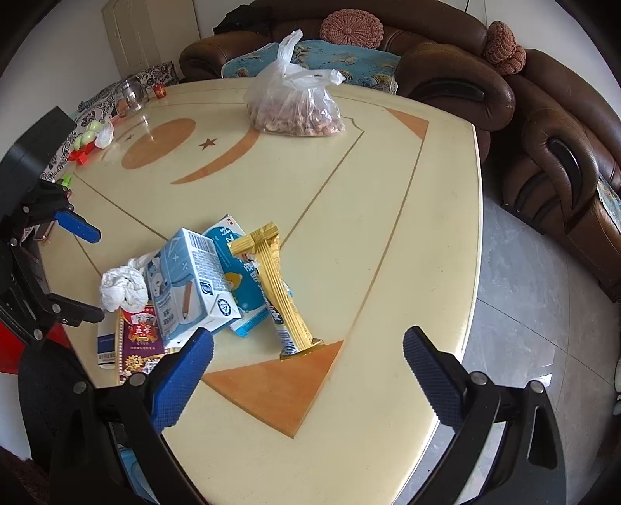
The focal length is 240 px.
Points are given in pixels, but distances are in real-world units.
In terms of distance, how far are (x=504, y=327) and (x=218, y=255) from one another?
36.34 inches

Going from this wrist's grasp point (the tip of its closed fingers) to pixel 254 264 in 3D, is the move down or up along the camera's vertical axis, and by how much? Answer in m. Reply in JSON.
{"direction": "up", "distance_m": 0.035}

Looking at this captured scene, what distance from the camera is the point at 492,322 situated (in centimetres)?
63.5

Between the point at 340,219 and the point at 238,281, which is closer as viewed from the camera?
the point at 238,281

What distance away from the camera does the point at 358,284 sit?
22.9 cm

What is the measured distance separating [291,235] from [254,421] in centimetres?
19.2

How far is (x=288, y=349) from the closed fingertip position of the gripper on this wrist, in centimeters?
6.7

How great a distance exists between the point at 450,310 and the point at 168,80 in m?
2.311

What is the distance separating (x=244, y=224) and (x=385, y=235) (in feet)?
0.536

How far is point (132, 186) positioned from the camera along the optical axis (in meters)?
0.343

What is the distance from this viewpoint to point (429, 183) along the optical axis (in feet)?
0.973

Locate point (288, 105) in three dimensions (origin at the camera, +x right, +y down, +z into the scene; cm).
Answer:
(-3.1, -25.4, 32.6)

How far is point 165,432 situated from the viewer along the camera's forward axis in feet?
0.523

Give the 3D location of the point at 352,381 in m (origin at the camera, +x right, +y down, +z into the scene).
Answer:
(0.039, 0.103, 0.185)

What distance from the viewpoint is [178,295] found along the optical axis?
0.169 m

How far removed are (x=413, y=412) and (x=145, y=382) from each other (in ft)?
0.668

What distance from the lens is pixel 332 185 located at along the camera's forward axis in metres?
0.297

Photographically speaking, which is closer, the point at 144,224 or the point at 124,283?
the point at 124,283

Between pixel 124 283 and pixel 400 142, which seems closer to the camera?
pixel 124 283

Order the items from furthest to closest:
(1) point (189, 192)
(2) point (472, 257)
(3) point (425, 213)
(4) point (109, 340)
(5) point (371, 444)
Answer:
(1) point (189, 192), (3) point (425, 213), (2) point (472, 257), (4) point (109, 340), (5) point (371, 444)

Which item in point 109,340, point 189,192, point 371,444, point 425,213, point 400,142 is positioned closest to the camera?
point 371,444

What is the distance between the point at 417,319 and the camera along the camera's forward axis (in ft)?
0.682

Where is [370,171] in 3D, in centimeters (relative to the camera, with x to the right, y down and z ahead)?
(8.8, -12.6, 30.9)

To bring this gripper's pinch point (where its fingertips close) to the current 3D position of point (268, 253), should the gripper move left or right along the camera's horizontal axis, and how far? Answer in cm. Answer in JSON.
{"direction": "left", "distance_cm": 3.0}

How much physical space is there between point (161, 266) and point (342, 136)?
334mm

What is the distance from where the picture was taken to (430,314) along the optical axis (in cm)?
20.9

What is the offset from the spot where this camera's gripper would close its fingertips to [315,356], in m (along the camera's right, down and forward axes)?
(0.006, 0.046, 0.069)
